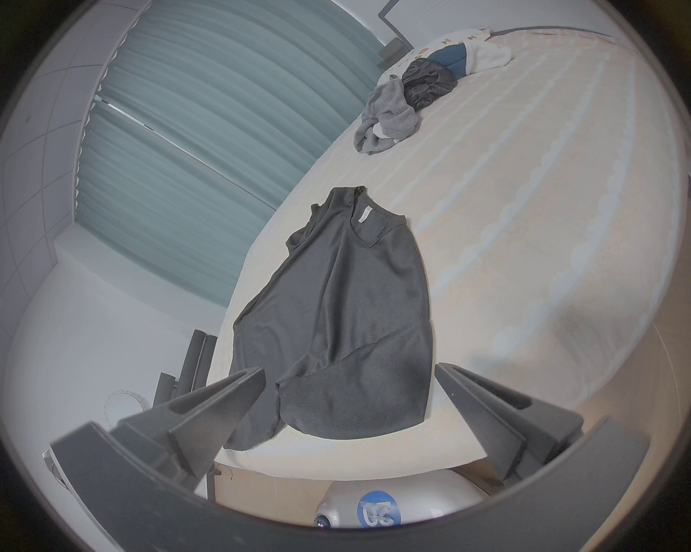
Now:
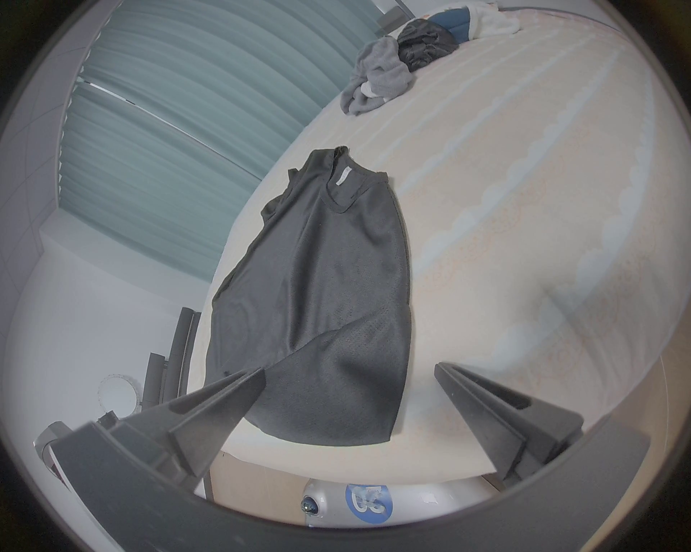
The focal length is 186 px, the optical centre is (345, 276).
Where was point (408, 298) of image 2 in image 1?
[428, 315]
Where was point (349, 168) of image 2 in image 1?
[369, 208]
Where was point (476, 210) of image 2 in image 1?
[476, 247]
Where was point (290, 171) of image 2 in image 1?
[313, 207]
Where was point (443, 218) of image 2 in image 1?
[452, 254]
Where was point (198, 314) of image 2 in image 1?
[211, 337]
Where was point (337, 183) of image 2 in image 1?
[359, 220]
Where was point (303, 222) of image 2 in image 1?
[330, 254]
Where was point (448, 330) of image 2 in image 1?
[460, 336]
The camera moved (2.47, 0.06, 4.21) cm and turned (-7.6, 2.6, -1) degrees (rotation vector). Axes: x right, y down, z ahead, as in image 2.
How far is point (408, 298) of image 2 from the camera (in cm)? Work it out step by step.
Match in image 1: (428, 315)
Lens distortion: small
Corrected for the turn = (428, 315) rotated by (7.6, -2.6, 1) degrees = (416, 291)
Parallax in x = 416 - 408 = 8 px, too small to triangulate
Depth by eye: about 11.8 cm
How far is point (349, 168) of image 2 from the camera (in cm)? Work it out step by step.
Match in image 1: (369, 208)
Lens distortion: too large to triangulate
Depth by eye: about 24.6 cm
